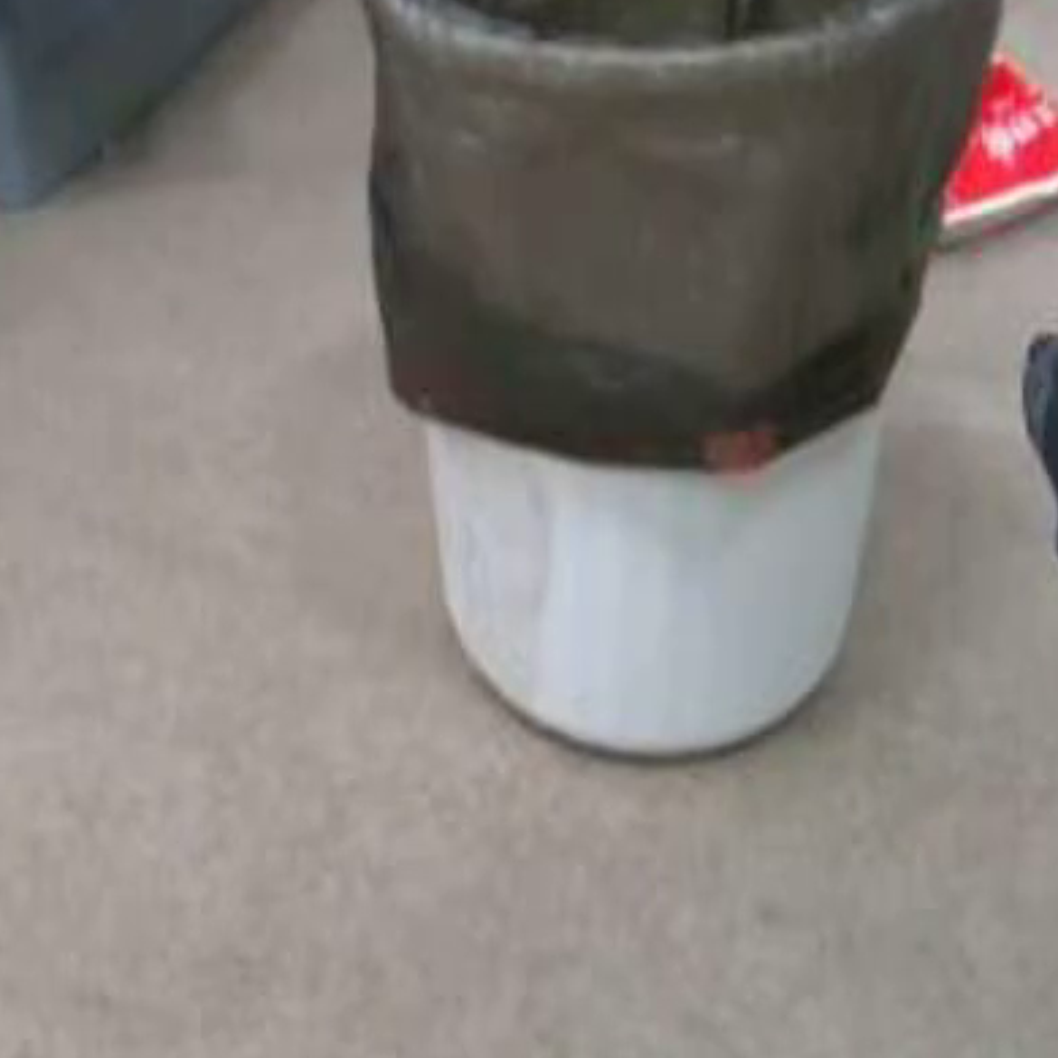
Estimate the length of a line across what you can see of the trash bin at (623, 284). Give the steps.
Physical span ~ 20.9 cm
Endpoints: (378, 284), (921, 284)
Span in the image = 921 - 378 = 543 px
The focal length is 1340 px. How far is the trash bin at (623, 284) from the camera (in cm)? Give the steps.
Distance from the camera = focal length * physical span / span in the image = 1340 * 20.9 / 543 = 51.6 cm
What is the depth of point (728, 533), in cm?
52.2
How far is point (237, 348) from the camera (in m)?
0.861
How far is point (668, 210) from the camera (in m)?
0.456
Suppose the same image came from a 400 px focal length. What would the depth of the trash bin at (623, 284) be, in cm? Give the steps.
Distance from the camera = focal length * physical span / span in the image = 400 * 20.9 / 543 = 15.4 cm
